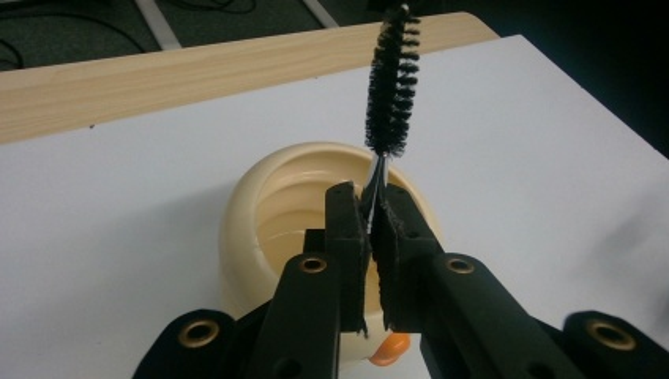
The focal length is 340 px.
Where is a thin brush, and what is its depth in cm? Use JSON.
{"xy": [393, 81], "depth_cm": 8.7}
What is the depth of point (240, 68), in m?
0.354
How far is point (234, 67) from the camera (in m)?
0.352
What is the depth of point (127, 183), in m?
0.232
